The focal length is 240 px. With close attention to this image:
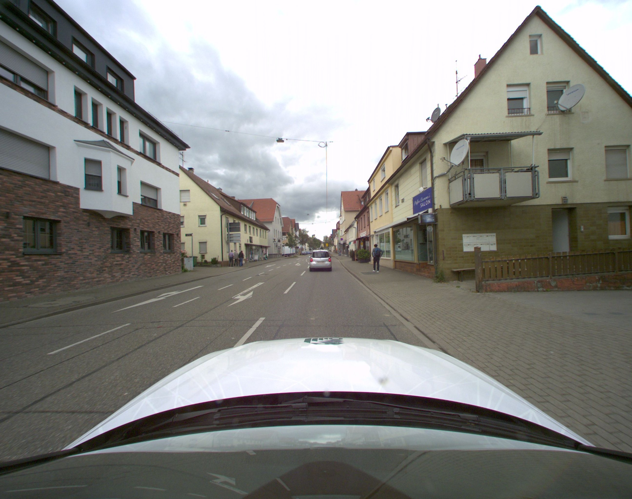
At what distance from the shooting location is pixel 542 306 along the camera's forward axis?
5.38 metres

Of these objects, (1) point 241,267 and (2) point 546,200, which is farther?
(1) point 241,267

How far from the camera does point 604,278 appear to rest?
7311 millimetres

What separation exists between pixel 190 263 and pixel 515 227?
20320 millimetres

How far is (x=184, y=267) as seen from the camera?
17.7 meters

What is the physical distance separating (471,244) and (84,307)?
13.9 meters

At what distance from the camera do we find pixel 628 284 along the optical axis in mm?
7324

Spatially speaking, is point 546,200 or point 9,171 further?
point 546,200

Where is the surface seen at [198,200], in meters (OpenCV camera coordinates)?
(-12.67, -4.88, 24.49)

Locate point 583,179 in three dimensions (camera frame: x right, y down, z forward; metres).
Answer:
(10.62, -2.75, 9.56)

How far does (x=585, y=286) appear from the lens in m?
7.28

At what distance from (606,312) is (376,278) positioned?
289 inches

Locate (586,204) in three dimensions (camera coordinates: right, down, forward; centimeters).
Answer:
(1076, -176, 956)

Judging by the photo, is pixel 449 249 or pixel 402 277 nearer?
pixel 449 249

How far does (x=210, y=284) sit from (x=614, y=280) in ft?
50.1

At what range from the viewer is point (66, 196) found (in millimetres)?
9381

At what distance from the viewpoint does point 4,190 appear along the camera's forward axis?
24.9 ft

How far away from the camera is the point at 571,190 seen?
9.55 meters

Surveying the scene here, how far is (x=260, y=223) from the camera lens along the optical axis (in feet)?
143

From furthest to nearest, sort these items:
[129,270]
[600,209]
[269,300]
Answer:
[129,270] > [600,209] > [269,300]

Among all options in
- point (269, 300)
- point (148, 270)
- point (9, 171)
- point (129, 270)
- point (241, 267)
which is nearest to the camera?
point (269, 300)

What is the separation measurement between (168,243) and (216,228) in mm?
8307

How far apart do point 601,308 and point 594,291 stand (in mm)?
2846
